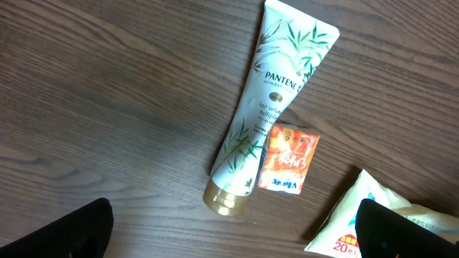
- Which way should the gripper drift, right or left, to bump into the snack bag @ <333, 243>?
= right
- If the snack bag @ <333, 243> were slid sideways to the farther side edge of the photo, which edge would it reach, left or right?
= left
